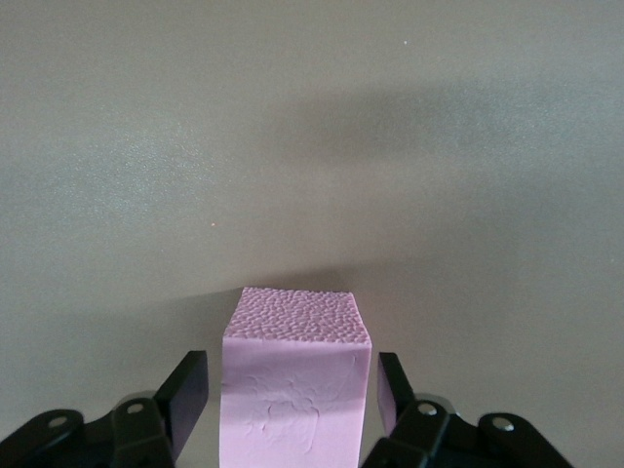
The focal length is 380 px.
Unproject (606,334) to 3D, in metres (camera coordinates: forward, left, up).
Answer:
(0.221, -0.172, -0.057)

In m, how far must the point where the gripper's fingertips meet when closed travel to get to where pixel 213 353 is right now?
0.07

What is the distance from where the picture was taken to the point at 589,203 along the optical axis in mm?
203

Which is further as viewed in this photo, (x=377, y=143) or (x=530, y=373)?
(x=530, y=373)

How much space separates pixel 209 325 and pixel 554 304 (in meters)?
0.20

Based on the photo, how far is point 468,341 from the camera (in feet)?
0.72

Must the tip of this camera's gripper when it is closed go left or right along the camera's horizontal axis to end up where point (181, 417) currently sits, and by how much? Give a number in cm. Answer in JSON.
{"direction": "left", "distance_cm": 3.5}

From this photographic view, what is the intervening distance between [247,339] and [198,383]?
24 millimetres

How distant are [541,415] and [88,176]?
294 mm

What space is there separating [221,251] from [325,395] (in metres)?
0.09

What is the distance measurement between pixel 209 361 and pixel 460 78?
20.2 cm

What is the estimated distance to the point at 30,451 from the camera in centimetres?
9.2

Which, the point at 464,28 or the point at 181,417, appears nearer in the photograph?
the point at 181,417

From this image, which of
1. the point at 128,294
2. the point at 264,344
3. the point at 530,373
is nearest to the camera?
the point at 264,344

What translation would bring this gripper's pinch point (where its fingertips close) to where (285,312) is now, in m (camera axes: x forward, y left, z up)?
(0.014, 0.004, 0.027)

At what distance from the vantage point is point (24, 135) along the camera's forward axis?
185 mm

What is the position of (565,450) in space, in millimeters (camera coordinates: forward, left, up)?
(238, -159, -135)

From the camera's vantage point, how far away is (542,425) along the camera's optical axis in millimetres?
233

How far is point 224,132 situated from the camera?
18.8cm

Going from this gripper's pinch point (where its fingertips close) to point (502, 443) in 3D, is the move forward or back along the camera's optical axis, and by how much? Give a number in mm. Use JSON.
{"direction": "back", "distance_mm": 70}

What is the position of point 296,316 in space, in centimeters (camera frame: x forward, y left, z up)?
(17.5, 0.8, -3.6)

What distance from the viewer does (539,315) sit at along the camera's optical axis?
0.22 meters

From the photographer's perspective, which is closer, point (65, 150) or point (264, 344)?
point (264, 344)

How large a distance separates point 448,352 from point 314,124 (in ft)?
0.49

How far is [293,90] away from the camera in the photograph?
185 millimetres

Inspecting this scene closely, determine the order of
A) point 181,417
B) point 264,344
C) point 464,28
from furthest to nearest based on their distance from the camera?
point 464,28 > point 264,344 > point 181,417

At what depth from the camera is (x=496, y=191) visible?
200 millimetres
